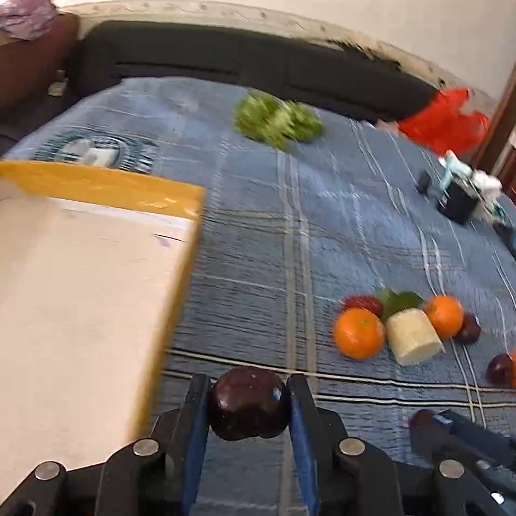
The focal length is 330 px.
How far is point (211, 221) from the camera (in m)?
0.294
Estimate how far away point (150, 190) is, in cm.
25.7
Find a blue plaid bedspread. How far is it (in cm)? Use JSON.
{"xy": [358, 235], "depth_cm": 32.6}
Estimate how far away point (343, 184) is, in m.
0.358
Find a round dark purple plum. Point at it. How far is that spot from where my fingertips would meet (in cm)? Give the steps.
Where the fingertips would meet: pixel (248, 383), depth ≈ 13.1 cm
Round dark purple plum: pixel (247, 405), depth ≈ 9.9 cm
Forward = object depth - fingertip depth = 9.9 - 13.1 = -3.2 cm
Right of the fingertips ≈ 0.0 cm
Down from the fingertips ≈ -0.1 cm
Straight-line distance = √(forward² + right² + down²) = √((-3.2)² + 0.0² + (-0.1)²) = 3.2 cm
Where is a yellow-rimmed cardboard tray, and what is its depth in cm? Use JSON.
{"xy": [100, 187], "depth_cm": 25.6}
